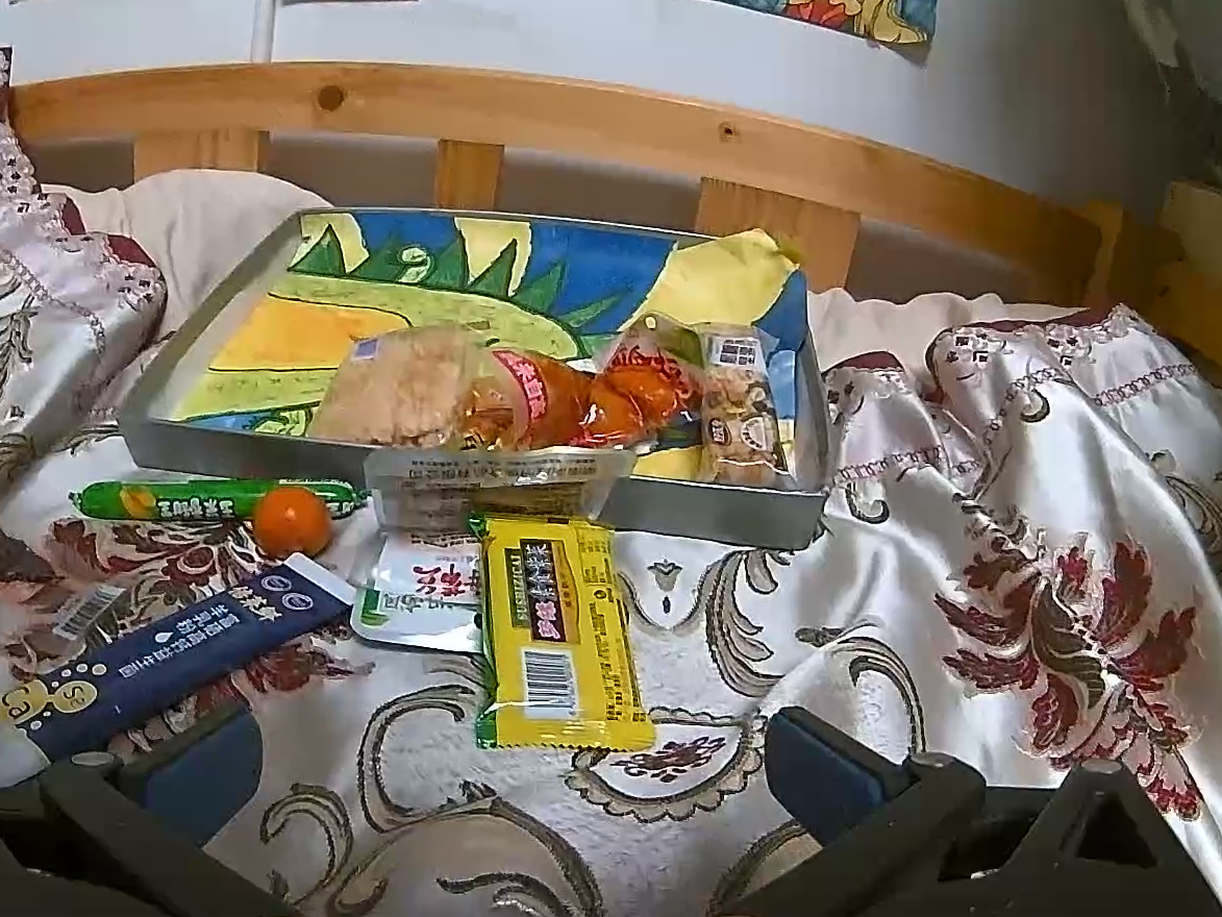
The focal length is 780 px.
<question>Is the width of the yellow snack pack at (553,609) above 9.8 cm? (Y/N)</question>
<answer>N.</answer>
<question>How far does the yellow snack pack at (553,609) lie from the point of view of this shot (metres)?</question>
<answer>Around 0.272 m.</answer>
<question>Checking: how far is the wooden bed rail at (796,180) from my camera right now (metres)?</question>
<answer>Around 0.480 m.</answer>
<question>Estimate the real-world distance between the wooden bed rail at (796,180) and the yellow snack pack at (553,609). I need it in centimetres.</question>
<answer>Around 38.7 cm.</answer>
